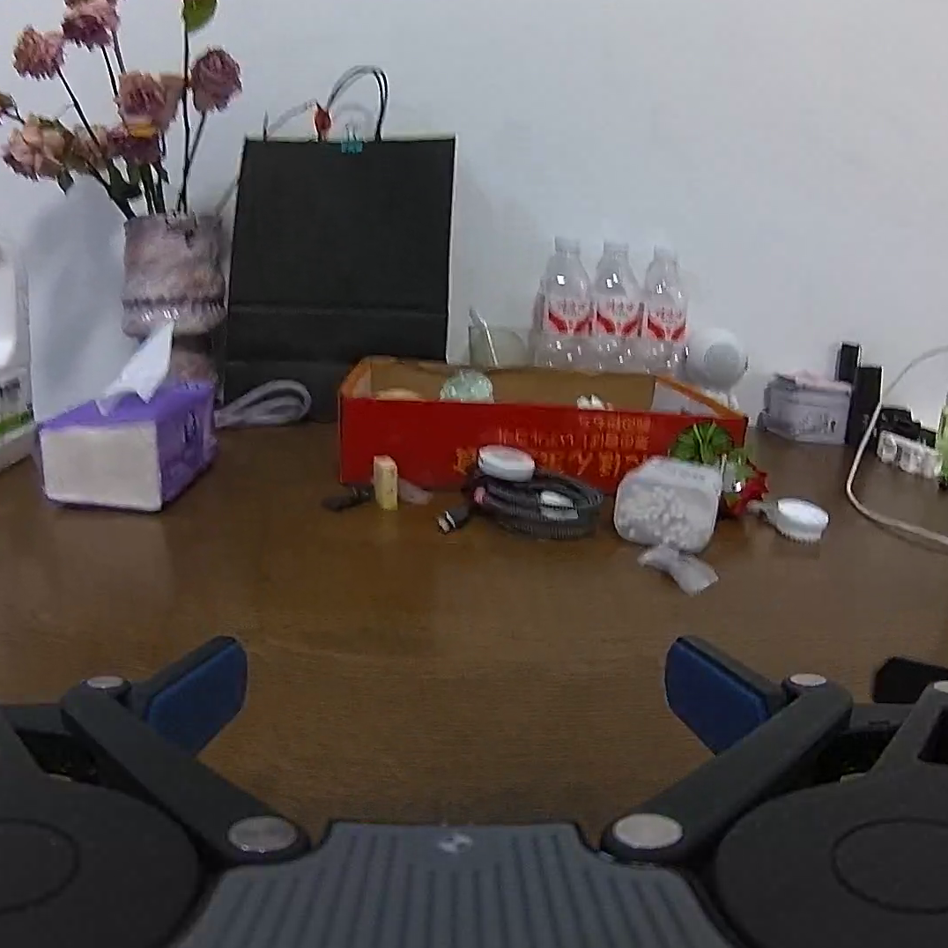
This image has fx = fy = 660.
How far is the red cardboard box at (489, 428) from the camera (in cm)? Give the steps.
Actual span ≈ 25.8 cm
Opposite edges: (340, 418), (673, 441)
Span in the image = sqrt((673 - 340)^2 + (441 - 418)^2) = 334 px
Depth = focal length * actual span / span in the image = 660 * 25.8 / 334 = 51.0 cm
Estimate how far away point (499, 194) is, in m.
0.771
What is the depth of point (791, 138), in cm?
73.8
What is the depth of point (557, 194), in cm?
77.0
